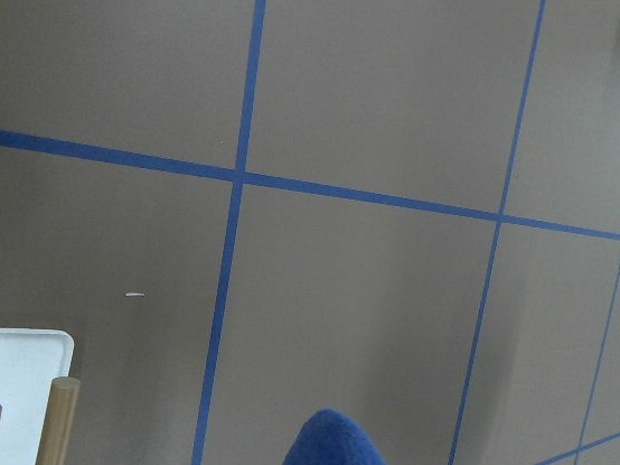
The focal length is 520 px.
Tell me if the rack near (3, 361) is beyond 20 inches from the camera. Nope
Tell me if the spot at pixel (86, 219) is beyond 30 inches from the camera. Nope
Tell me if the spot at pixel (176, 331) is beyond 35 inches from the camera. Nope
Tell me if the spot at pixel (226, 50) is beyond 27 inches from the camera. Nope
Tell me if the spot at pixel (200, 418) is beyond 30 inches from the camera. Nope
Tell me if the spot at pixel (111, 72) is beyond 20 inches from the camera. Nope
